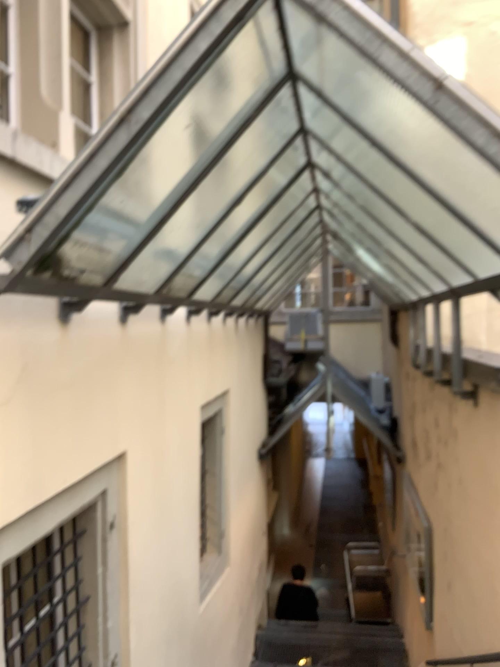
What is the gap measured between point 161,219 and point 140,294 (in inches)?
22.5

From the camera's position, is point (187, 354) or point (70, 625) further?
point (187, 354)

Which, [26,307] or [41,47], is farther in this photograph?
[41,47]

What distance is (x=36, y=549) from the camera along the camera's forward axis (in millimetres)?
2229

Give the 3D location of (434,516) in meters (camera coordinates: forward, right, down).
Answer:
(4.35, 1.42, 1.42)

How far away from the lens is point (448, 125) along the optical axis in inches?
56.1

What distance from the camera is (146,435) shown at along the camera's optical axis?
124 inches

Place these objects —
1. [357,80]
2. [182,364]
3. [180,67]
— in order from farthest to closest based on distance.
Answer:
[182,364] → [357,80] → [180,67]

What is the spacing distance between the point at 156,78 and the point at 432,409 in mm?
3527

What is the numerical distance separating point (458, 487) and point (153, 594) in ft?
6.50

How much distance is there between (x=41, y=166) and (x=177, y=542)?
2677mm

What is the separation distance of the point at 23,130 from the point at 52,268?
90 centimetres

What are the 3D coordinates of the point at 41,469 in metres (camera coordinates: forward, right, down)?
(2.05, -0.76, 0.50)

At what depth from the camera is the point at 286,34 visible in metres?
1.75

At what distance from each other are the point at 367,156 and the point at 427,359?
2.41 m

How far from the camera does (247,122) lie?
211cm

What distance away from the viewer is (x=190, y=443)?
4.06 metres

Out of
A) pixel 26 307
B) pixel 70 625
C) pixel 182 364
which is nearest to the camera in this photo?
pixel 26 307

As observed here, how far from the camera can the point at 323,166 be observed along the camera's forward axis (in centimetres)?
291

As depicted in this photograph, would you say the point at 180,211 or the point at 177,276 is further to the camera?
the point at 177,276

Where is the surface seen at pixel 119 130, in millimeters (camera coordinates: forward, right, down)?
(1541, -359, -551)

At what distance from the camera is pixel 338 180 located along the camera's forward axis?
2.84m

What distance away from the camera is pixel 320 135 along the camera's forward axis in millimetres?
2541
